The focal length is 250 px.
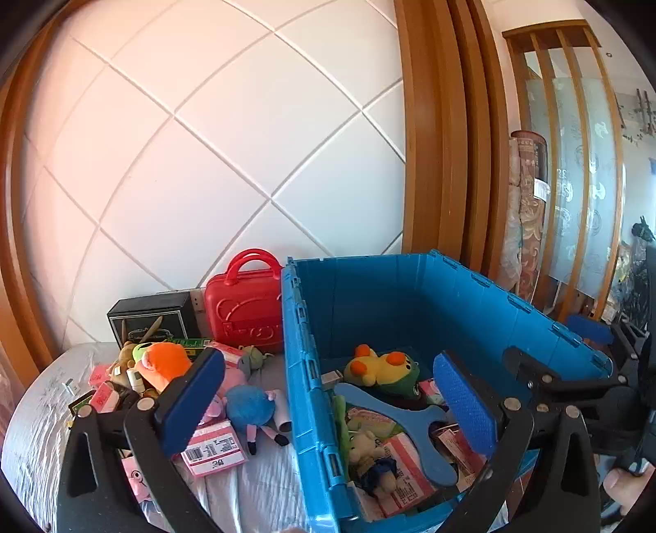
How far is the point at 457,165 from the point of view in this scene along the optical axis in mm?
684

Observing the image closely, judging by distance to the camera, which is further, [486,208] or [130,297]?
[486,208]

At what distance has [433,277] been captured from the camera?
62.1 cm

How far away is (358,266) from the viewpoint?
62.5 centimetres

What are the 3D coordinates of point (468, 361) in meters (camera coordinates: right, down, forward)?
(0.315, 0.189, 0.475)

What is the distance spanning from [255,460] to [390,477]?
10.80 inches

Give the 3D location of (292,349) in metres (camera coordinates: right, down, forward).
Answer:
(-0.041, 0.087, 0.288)

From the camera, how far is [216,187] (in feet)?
2.14

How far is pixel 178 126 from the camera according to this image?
549mm

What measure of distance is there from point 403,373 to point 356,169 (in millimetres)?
610

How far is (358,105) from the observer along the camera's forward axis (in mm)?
679

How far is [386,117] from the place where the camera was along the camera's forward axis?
718mm

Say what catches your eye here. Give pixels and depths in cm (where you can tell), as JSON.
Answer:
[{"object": "blue crate", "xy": [312, 409], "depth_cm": 18.4}, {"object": "table", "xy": [33, 430]}]

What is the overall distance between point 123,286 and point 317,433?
2.706ft

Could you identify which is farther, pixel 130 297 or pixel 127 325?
pixel 130 297

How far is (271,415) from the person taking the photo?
0.45 metres

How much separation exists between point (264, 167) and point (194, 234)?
0.934ft

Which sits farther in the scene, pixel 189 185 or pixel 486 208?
pixel 486 208
